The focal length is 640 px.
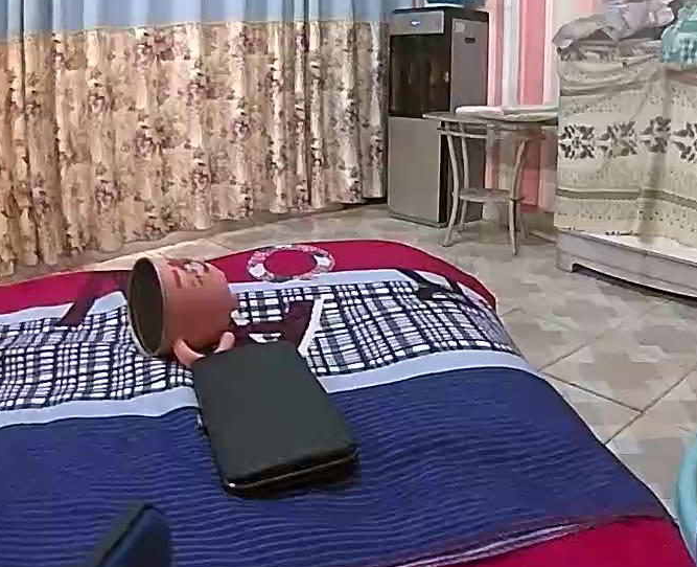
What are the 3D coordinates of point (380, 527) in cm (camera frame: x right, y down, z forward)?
(1.4, 12.1, 30.4)

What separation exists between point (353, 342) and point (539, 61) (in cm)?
255.5

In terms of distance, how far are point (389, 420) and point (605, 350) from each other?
4.627 ft

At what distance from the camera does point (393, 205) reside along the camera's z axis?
10.377 feet

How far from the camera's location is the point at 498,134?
270.2 centimetres

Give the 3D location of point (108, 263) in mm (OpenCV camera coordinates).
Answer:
(-990, -90, 2519)

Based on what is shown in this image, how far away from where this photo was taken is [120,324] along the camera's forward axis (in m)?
0.545

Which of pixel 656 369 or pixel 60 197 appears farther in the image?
pixel 60 197

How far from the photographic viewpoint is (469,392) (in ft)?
1.367

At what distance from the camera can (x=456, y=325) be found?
0.506 metres

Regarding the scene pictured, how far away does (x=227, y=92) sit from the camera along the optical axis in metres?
2.732

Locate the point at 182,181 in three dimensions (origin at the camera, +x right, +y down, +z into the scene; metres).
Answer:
(-0.733, -0.446, 2.740)

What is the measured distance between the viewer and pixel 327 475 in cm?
34.8

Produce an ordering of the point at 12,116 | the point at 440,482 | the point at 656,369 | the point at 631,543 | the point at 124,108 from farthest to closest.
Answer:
the point at 124,108 > the point at 12,116 > the point at 656,369 > the point at 440,482 > the point at 631,543

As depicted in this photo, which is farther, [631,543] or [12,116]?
[12,116]

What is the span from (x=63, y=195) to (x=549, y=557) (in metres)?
2.520

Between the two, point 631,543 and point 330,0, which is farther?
point 330,0

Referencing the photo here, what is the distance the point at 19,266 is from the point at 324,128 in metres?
1.534

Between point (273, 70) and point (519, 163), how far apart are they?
3.889 ft

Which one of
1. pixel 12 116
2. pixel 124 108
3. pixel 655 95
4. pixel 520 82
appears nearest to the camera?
pixel 655 95

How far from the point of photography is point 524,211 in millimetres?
2774

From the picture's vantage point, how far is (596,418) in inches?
51.39

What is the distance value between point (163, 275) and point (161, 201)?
92.74 inches
